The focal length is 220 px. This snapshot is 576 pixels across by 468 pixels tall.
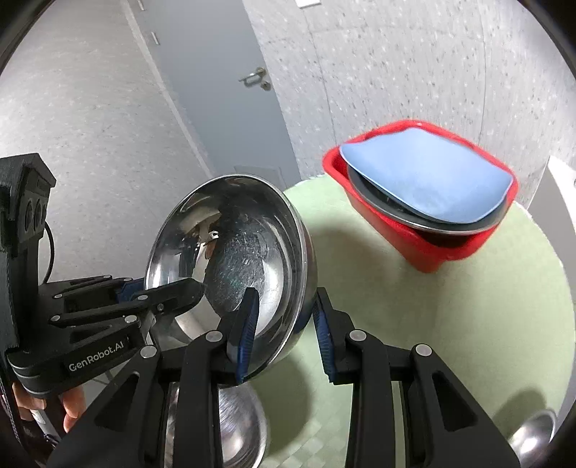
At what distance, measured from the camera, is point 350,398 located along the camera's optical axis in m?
0.166

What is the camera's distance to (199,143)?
4.808ft

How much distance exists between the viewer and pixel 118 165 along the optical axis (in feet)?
3.591

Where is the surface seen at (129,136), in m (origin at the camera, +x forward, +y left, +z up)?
(1.083, 0.987, 0.691)

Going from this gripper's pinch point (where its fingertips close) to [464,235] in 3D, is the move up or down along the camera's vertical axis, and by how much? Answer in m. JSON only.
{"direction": "up", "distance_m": 0.042}

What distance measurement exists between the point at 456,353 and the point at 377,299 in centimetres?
11.2

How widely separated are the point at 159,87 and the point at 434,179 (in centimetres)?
167.9

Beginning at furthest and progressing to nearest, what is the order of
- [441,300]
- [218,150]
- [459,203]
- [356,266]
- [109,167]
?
[218,150] > [109,167] > [356,266] > [441,300] > [459,203]

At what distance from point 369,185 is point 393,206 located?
3.9 cm

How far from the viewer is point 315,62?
608mm

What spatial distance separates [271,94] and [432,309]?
105.1cm

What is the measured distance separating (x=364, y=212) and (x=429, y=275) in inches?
4.66

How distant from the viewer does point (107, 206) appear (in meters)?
1.114

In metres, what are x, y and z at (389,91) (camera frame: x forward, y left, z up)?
(0.558, -0.368, 0.508)

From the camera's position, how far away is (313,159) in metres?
1.008

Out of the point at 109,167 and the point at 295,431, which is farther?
the point at 109,167

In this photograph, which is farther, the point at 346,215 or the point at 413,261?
the point at 346,215

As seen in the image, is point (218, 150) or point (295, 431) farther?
point (218, 150)

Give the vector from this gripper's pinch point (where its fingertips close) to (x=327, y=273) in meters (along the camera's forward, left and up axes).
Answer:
(0.133, -0.055, -0.001)

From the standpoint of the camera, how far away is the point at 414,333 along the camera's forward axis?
0.183m

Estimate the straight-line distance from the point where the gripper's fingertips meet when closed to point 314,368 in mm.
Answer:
118

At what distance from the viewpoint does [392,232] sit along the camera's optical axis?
0.224 metres

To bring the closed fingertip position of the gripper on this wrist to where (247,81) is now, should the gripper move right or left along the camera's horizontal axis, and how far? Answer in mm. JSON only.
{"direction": "left", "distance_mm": 166}

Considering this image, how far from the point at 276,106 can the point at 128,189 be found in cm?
107.7

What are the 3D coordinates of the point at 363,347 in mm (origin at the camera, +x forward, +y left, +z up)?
(69, -30, -38)

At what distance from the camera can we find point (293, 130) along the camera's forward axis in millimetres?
930

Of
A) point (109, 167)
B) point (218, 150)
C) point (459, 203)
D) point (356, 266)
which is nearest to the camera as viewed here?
point (459, 203)
